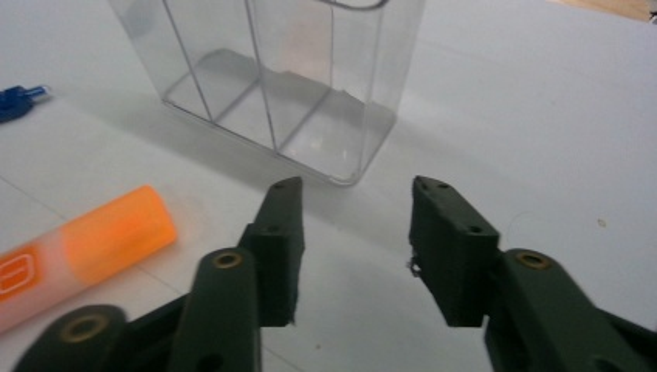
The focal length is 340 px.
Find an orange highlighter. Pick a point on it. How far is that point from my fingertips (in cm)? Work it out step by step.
Where the fingertips would meet: at (354, 211), depth ≈ 11.2 cm
Orange highlighter: at (87, 250), depth ≈ 12.5 cm
Ahead = object depth − fingertip depth = 12.5 − 11.2 = 1.3 cm
Right of the fingertips ≈ -9.9 cm
Down from the fingertips ≈ 1.6 cm
Distance = √(ahead² + right² + down²) = √(1.3² + (-9.9)² + 1.6²) = 10.1 cm
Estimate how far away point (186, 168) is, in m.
0.168
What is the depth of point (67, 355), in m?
0.048
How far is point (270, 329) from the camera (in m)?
0.127
